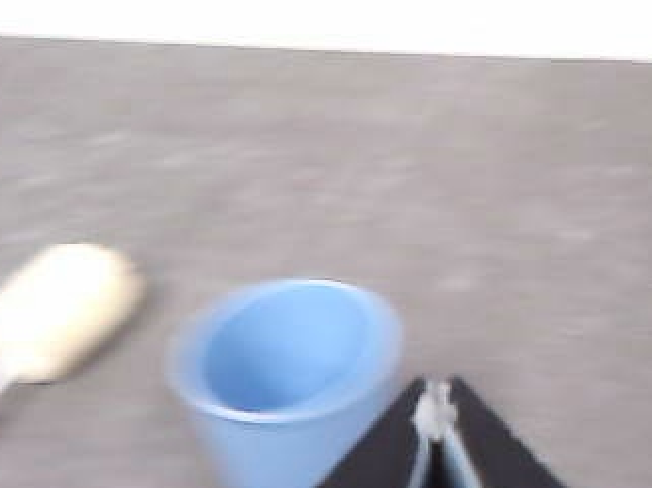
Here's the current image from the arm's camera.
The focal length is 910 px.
Camera-wise, the cup at 283,380 or the spot at 231,261, which is closer?
Answer: cup at 283,380
quick q: the spot at 7,406 farther from cam than the spot at 336,482? Yes or no?
Answer: yes
Could you work out the distance between the spot at 578,113 and the cup at 283,380 (centimetres)? Leave out the unit.
Answer: 39.5
Tell me the distance from the camera to the spot at 493,299. Give it in centimetres. Leave out the unit.
Answer: 53.0
I want to know how far the spot at 525,174 is from the camera. Give it in centimetres. Leave out the unit.
Answer: 63.5
Compare the depth of the spot at 578,113 and the spot at 315,71. Which is farther?
Answer: spot at 315,71
